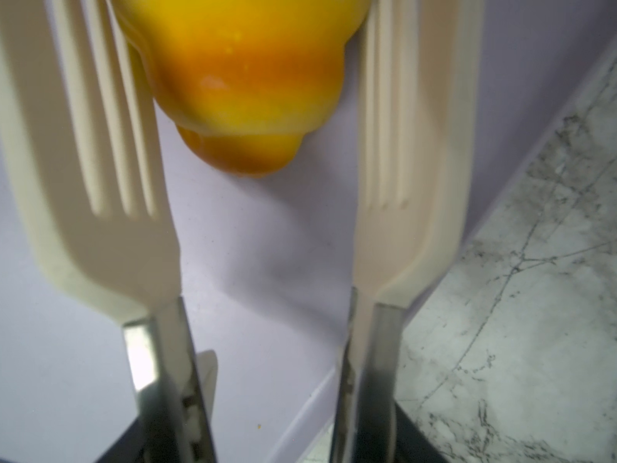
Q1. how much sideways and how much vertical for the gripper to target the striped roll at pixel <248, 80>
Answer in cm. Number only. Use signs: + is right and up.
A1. [-0.7, 8.9]

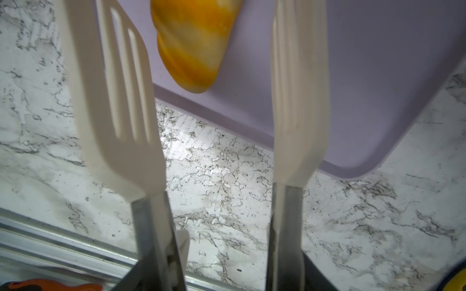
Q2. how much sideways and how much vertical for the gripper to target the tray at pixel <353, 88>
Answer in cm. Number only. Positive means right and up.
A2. [11.1, 6.2]

